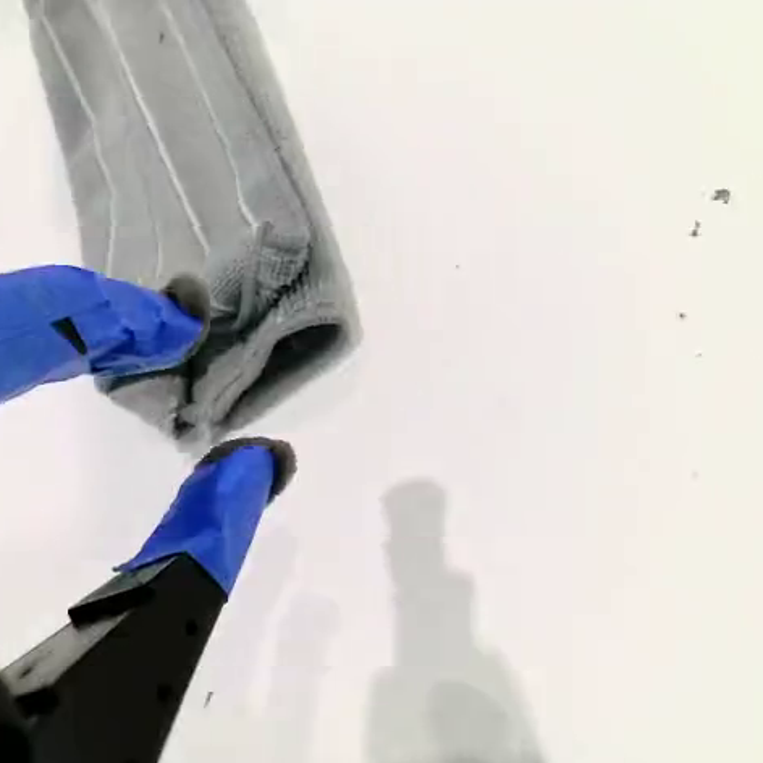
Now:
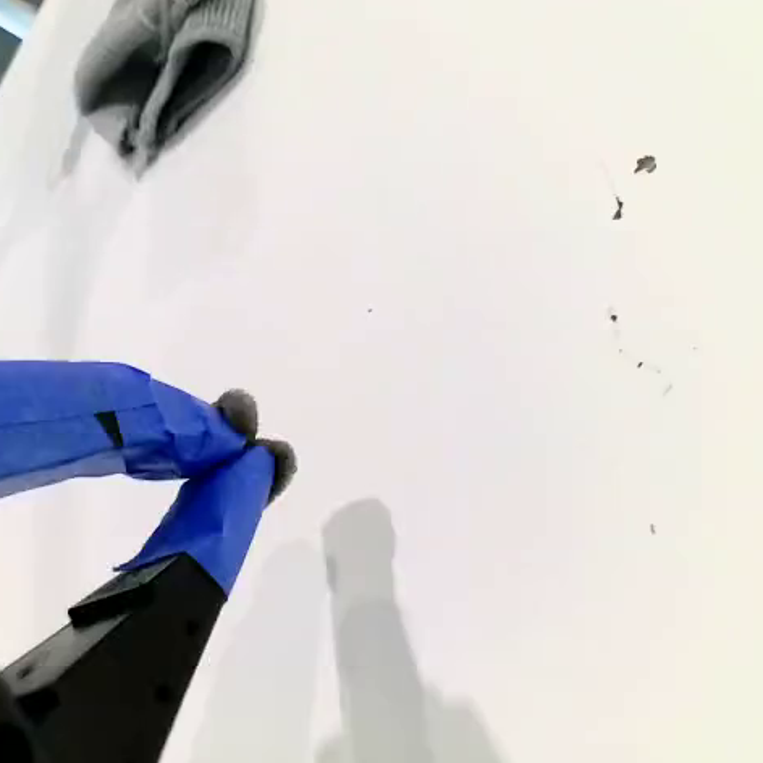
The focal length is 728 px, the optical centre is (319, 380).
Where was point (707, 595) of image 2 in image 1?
[756, 530]
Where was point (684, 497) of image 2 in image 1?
[747, 463]
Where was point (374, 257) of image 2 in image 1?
[478, 225]
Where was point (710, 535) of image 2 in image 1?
out of view
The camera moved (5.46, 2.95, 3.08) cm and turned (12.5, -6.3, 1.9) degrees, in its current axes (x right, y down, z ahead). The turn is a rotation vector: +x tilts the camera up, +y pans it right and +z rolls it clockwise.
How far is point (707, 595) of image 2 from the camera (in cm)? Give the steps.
Match in image 1: (756, 530)
Lens distortion: small
With the camera's turn undone = (756, 530) rotated by (-12.5, 6.3, -1.9) degrees = (921, 708)
Disparity in x = 921 - 707 = 214 px
Pixels from centre = 921 - 319 = 602 px
Depth = (focal length * move right - pixels from centre * move ahead) / disparity = (728 * 5.46 - 602 * 3.08) / 214 = (3974.88 - 1854.16) / 214 = 2120.72 / 214 = 9.9 cm
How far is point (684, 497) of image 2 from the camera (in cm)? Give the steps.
Match in image 1: (747, 463)
Lens distortion: small
With the camera's turn undone = (747, 463) rotated by (-12.5, 6.3, -1.9) degrees = (895, 626)
Disparity in x = 895 - 684 = 211 px
Pixels from centre = 895 - 319 = 576 px
Depth = (focal length * move right - pixels from centre * move ahead) / disparity = (728 * 5.46 - 576 * 3.08) / 211 = (3974.88 - 1774.08) / 211 = 2200.8 / 211 = 10.4 cm
